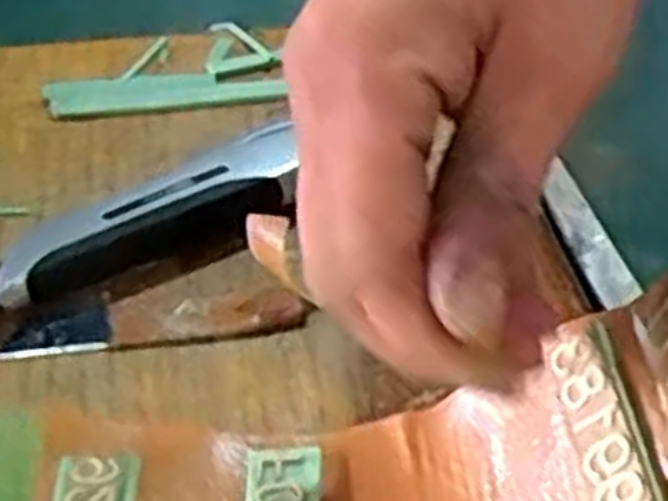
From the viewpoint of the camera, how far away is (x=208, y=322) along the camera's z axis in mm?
341

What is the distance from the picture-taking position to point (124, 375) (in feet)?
1.077

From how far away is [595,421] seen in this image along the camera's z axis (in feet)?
0.807

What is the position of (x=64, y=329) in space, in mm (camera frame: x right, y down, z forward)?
(-84, 25, 343)

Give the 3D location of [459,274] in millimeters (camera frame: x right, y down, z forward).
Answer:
(23, 4, 202)

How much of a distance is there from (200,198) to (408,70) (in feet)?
0.593

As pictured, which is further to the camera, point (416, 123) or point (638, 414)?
point (638, 414)

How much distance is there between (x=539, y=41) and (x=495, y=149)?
0.84 inches

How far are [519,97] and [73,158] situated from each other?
9.89 inches

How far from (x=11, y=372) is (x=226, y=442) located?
0.076 meters

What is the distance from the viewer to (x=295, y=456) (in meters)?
0.295

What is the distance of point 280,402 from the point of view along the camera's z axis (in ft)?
1.044

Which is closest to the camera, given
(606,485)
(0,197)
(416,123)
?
(416,123)

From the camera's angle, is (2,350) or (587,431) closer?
(587,431)

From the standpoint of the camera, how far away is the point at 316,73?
0.207 m

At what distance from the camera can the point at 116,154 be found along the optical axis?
422 millimetres

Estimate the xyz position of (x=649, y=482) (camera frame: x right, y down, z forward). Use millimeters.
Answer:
(67, 49, 230)

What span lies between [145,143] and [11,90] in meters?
0.071

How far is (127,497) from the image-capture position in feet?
0.941

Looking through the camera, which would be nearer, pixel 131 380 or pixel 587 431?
pixel 587 431

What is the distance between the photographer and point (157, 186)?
375 millimetres

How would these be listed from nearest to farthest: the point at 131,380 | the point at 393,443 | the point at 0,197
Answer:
the point at 393,443 → the point at 131,380 → the point at 0,197

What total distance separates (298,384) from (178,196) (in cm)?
8.4
